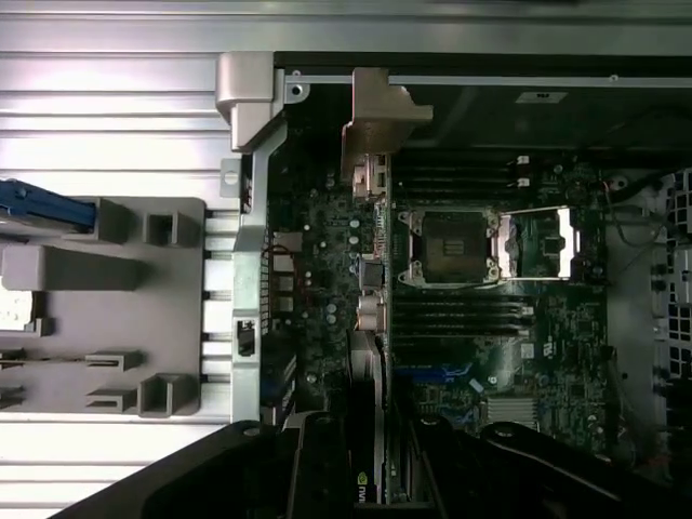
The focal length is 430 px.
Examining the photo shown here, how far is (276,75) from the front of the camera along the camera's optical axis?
0.818 ft

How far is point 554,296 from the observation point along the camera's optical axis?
38.9 centimetres

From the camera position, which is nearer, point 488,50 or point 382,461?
point 382,461

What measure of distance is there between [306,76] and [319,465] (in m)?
0.223

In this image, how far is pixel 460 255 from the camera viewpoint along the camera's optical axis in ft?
1.279

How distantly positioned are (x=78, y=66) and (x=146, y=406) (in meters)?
0.342

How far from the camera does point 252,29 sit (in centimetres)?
42.2

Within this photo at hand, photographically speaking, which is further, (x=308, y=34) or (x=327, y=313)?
(x=308, y=34)

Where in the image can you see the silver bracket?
[377,120]

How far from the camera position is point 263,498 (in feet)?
0.325

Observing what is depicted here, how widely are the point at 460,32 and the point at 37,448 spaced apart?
0.576 metres

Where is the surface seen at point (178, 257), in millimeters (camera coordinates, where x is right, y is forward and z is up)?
(-159, 407, 7)

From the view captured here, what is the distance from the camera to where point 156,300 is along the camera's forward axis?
404 mm

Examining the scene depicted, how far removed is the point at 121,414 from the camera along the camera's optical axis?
0.377 metres

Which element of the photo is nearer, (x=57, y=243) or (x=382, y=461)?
(x=382, y=461)

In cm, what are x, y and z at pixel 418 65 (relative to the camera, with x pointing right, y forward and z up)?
(4.4, 24.9, 11.7)

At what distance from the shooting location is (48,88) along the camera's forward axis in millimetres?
425

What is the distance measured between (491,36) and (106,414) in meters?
0.524
